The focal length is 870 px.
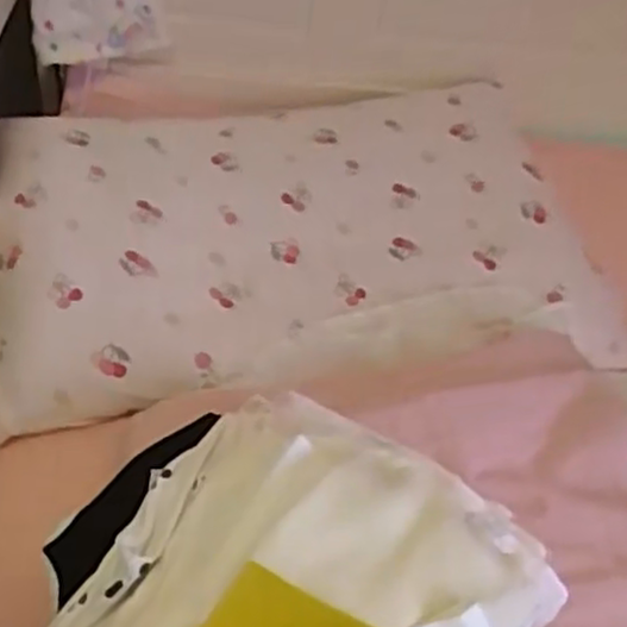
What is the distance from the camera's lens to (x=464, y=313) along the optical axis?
937 mm

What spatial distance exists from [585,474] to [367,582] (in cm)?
27.8

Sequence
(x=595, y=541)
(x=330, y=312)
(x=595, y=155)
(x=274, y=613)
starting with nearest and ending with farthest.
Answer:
(x=274, y=613) → (x=595, y=541) → (x=330, y=312) → (x=595, y=155)

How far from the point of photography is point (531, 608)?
23.07 inches

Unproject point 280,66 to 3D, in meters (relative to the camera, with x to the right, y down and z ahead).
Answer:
(-0.046, -0.331, 1.182)

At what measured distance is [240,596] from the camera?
547 mm

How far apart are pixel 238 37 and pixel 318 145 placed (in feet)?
0.683

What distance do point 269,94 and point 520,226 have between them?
0.411 m

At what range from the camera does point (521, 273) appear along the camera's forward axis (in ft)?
3.211

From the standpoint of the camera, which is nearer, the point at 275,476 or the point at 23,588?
the point at 275,476

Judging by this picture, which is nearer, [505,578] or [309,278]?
[505,578]

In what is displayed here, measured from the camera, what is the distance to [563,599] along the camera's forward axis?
2.123 feet

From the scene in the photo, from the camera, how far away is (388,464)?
2.036 feet

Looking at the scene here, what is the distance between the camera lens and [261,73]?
1189 millimetres

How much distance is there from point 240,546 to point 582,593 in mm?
273

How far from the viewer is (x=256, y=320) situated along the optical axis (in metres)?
0.888

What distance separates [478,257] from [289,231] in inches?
8.40

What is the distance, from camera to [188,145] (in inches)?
41.40

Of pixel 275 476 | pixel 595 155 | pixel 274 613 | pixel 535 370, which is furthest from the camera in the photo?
pixel 595 155

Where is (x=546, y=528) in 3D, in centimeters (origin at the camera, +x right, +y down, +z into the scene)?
(18.4, 17.1, 69.5)

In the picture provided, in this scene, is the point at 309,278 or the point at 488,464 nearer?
the point at 488,464

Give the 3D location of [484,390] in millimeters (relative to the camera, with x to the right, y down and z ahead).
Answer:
(150, 69, 775)

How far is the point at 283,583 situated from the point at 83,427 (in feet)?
1.198
